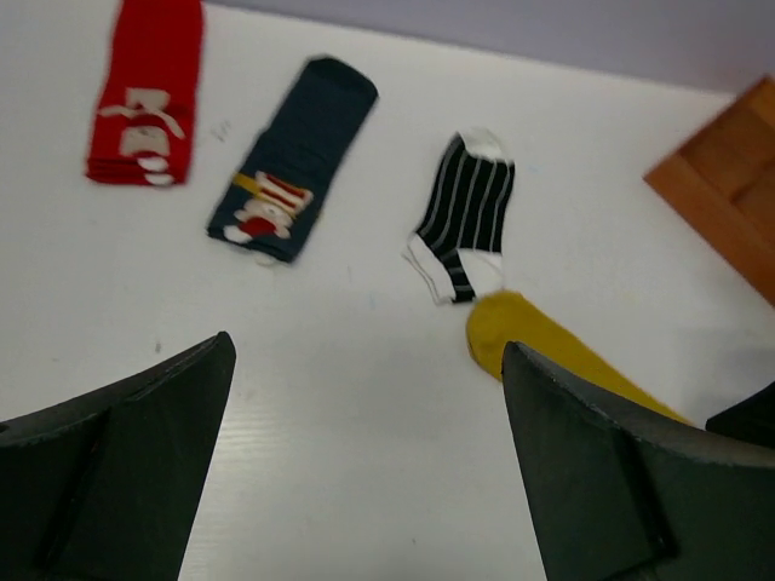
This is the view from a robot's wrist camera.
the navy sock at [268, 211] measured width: 8 cm
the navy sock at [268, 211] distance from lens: 41 cm
